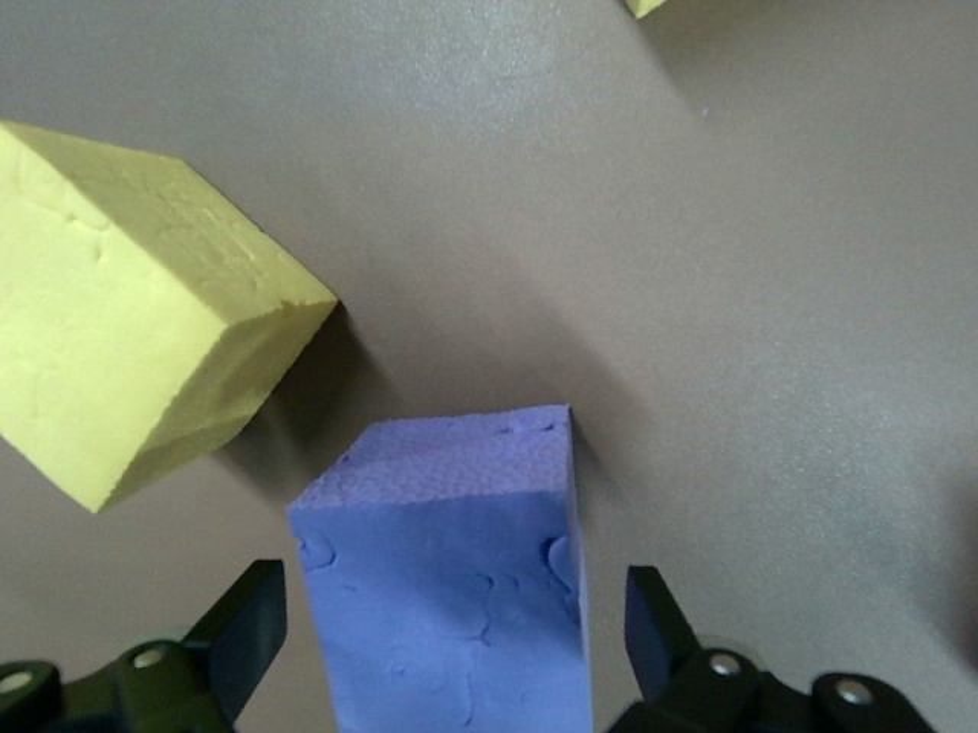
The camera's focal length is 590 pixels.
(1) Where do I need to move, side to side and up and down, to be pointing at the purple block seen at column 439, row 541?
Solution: Left: 0.0 inches / up: 1.2 inches
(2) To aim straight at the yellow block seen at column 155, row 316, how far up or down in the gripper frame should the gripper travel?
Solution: Up: 3.0 inches
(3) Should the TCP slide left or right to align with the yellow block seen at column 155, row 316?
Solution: Left
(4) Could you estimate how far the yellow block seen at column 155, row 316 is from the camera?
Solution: 4.7 inches
